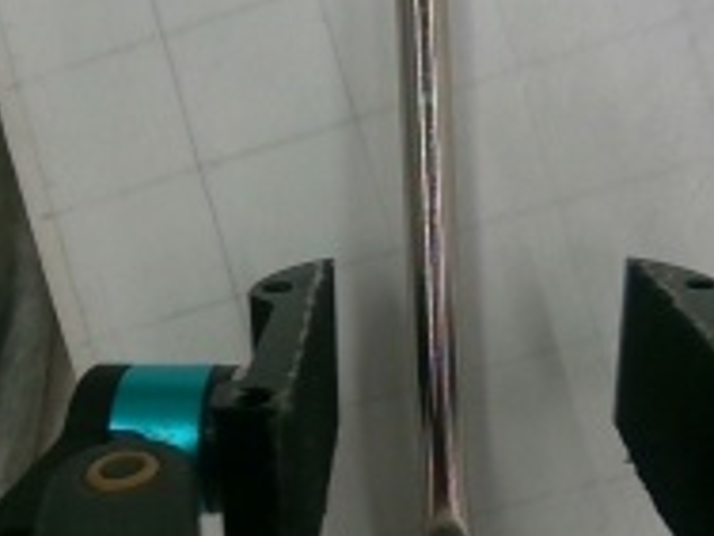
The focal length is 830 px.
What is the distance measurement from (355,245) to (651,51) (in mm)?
50

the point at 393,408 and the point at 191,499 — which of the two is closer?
the point at 191,499

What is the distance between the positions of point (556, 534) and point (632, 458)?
0.053 feet

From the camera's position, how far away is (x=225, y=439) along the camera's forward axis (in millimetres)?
74

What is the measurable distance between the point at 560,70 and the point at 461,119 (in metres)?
0.02

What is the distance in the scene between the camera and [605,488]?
0.12m

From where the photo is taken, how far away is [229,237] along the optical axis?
124mm

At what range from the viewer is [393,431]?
0.10 meters

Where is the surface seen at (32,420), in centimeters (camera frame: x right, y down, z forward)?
(-7.9, 3.7, 20.4)

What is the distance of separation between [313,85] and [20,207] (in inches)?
4.23

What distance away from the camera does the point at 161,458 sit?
7.2 cm

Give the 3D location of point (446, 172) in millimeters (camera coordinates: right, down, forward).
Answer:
(13, -13, 118)

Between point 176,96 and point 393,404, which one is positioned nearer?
point 393,404

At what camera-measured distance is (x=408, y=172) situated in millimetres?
119

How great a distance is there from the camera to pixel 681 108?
4.50 inches

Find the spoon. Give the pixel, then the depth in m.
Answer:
(427, 203), 0.116 m

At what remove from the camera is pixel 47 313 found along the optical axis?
0.20 meters

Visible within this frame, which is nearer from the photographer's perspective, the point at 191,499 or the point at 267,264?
the point at 191,499
